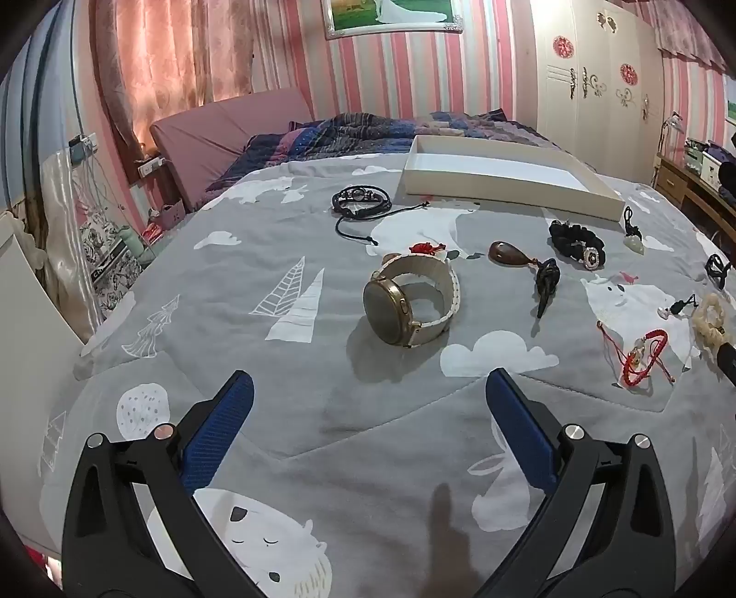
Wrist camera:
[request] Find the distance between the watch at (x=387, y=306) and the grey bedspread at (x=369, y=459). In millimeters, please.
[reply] Roughly 88 mm.
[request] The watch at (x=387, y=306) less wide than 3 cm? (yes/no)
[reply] No.
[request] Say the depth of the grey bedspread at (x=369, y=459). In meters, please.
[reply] Roughly 0.128 m.
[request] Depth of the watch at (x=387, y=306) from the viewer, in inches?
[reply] It's about 6.6 in away.
